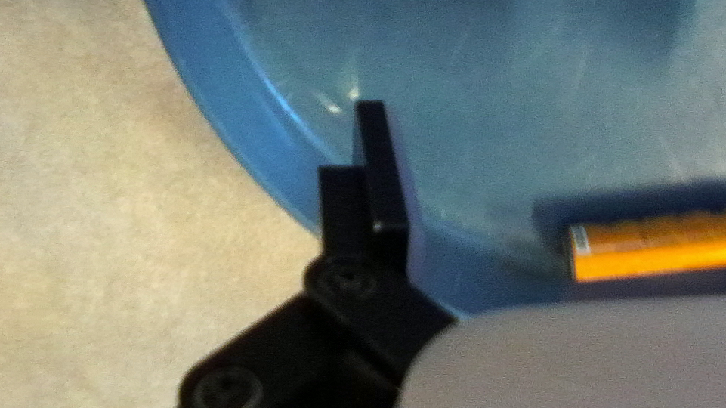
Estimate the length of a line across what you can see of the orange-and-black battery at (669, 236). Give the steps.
Real size ≈ 1.4 cm
Edges: (667, 215), (673, 272)
Size in the image = √((673 - 667)² + (272 - 215)²) = 57 px
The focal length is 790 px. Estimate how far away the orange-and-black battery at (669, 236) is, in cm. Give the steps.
Distance = focal length × real size / size in the image = 790 × 1.4 / 57 = 19.4 cm
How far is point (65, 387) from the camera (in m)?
0.26
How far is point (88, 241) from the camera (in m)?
0.24
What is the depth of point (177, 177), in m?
0.23
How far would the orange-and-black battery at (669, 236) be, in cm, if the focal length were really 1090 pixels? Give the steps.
Distance = focal length × real size / size in the image = 1090 × 1.4 / 57 = 26.8 cm
